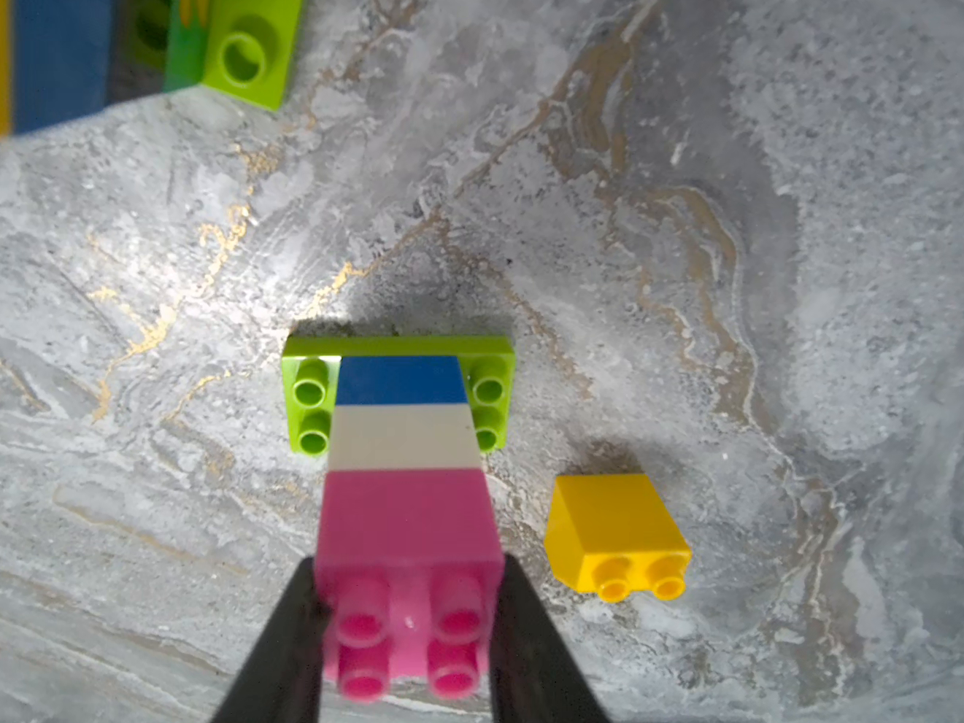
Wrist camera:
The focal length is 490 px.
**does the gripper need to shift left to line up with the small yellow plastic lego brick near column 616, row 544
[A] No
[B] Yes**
A

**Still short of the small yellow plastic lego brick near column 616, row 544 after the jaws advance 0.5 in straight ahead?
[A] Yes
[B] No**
A

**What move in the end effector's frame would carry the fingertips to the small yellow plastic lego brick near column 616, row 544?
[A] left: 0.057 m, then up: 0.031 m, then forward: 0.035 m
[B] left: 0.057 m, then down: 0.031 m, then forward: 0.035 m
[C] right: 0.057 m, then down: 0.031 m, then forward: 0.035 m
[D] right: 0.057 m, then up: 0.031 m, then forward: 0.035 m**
C

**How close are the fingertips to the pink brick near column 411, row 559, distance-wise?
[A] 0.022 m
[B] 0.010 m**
A

